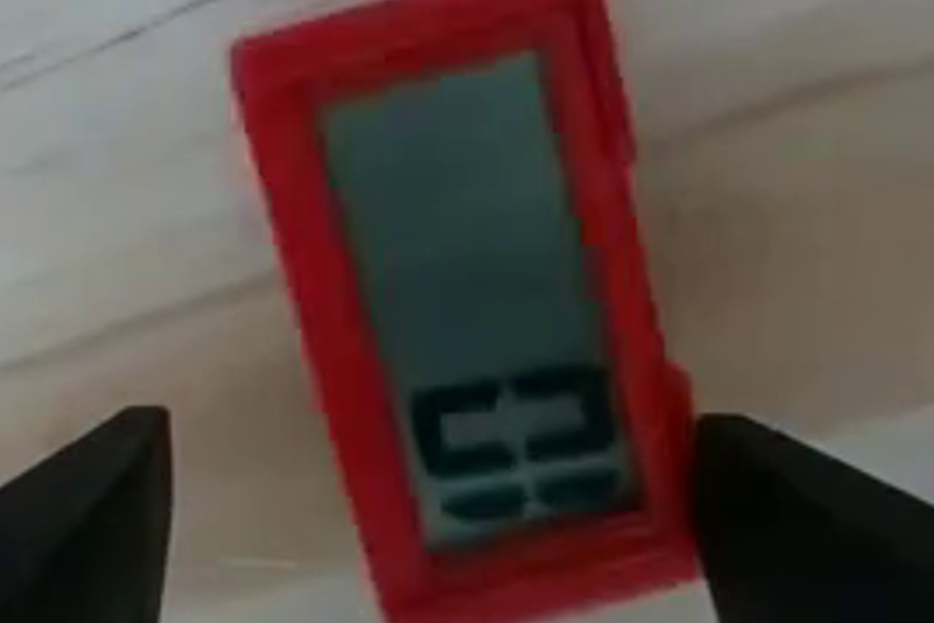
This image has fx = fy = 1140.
* **the grey screen size along longest axis:** 1.7 inches
* **gripper opening for the grey screen:** 0.8 inches
* **distance from camera to the grey screen:** 4.2 inches
